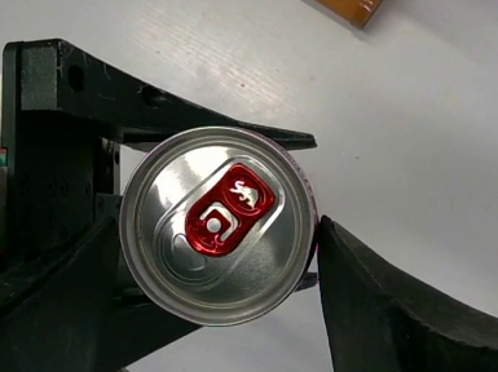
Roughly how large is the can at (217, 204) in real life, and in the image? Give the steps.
Physical size ≈ 5.3 cm
Edges: (217, 127), (217, 324)
Apparent size = 324 − 127 = 197 px
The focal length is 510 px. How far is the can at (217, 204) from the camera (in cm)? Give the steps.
Distance = focal length × physical size / apparent size = 510 × 5.3 / 197 = 13.7 cm
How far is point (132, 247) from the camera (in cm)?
13.9
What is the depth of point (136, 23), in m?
0.490
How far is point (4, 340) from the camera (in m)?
0.078
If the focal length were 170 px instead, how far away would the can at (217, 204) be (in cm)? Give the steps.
Distance = focal length × physical size / apparent size = 170 × 5.3 / 197 = 4.6 cm
